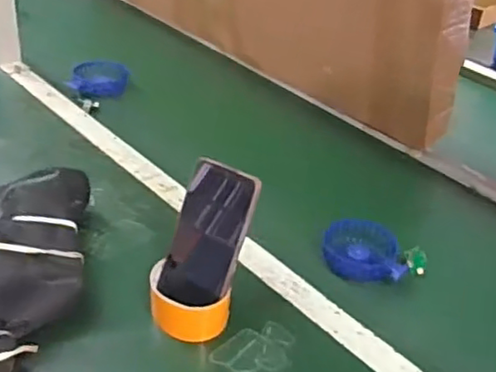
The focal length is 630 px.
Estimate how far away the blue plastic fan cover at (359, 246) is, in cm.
76.9
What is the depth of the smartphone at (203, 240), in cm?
64.6
